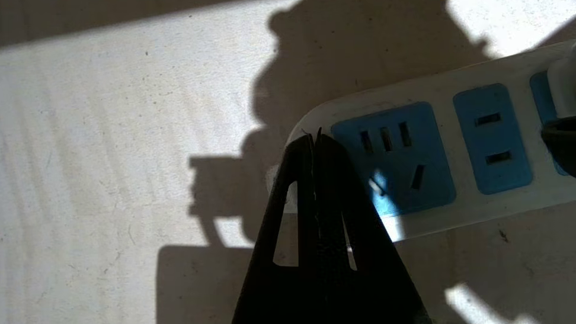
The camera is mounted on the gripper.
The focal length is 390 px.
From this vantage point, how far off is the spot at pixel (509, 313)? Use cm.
15.3
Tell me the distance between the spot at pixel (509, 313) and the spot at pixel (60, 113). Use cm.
20.2
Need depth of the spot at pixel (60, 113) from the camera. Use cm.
16.3
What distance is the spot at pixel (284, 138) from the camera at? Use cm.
15.9
